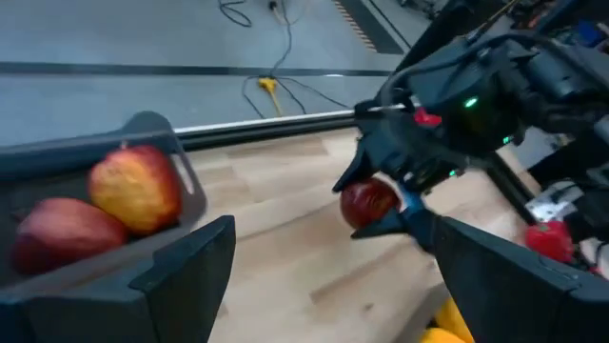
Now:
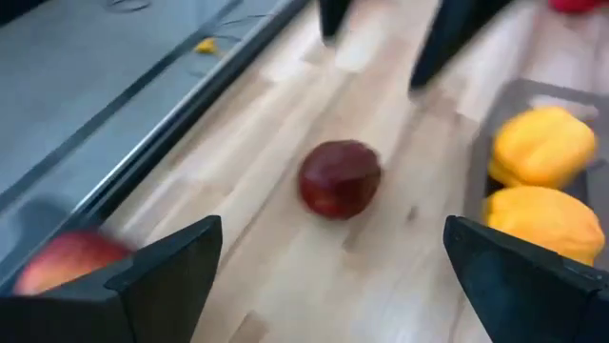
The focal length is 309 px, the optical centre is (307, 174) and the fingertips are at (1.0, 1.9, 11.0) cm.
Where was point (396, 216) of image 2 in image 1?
[357, 300]
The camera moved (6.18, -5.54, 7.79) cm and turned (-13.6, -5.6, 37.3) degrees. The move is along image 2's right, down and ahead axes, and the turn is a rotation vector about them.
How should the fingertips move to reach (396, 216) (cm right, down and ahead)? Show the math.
Match in image 1: (357, 300)
Lens distortion: small
With the camera's turn undone = (357, 300) rotated by (13.6, 5.6, -37.3) degrees = (426, 165)
Disparity in y = 165 − 216 = -51 px
Pixels from centre = 165 − 174 = -9 px
Depth = (focal length × move down − pixels from centre × move ahead) ÷ disparity = (309 × (-5.54) − (-9) × 7.79) ÷ (-51) = (-1711.86 − (-70.11)) ÷ (-51) = -1641.75 ÷ (-51) = 32.2 cm
Right of the camera = (x − centre x) × depth ÷ focal length = (396 − 307) × 32.2 ÷ 309 = 9.3 cm
Down from the camera = (y − centre y) × depth ÷ focal length = (216 − 174) × 32.2 ÷ 309 = 4.4 cm
From the fingertips = (right, down, depth) − fingertips = (9.3, 4.4, 32.2) − (1.0, 1.9, 11.0) = (8.3, 2.5, 21.2) cm
If I closed now, would that point be between the fingertips? no
